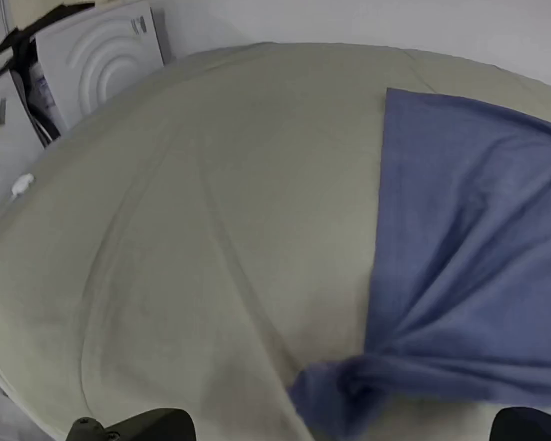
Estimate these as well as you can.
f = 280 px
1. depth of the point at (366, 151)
29.6 centimetres
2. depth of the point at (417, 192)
23.6 centimetres
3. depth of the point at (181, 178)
31.6 centimetres
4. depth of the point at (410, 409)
12.1 centimetres
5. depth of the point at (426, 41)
83.1 centimetres
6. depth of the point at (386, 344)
14.7 centimetres
